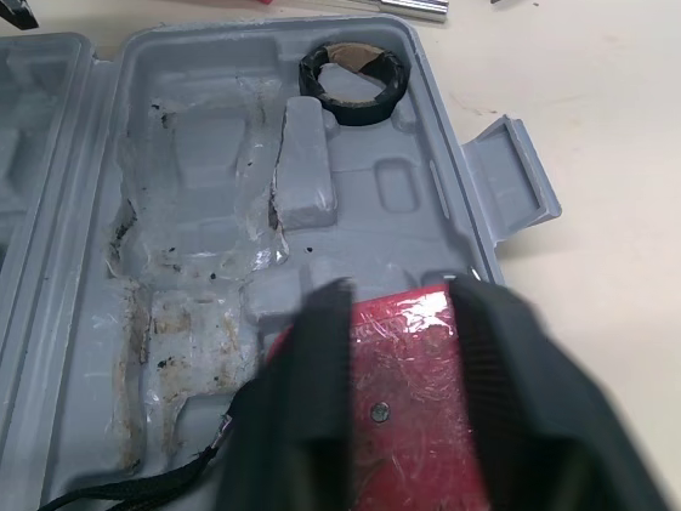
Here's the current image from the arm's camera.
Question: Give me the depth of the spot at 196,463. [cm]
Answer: around 12.5 cm

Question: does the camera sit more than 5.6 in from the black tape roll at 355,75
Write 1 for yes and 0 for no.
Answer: 1

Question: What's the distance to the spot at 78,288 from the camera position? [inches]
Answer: around 5.6 in

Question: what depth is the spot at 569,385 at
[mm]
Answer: around 64 mm

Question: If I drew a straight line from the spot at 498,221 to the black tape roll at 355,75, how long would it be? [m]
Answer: around 0.098 m

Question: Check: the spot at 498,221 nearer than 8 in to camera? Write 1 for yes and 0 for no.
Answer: 1

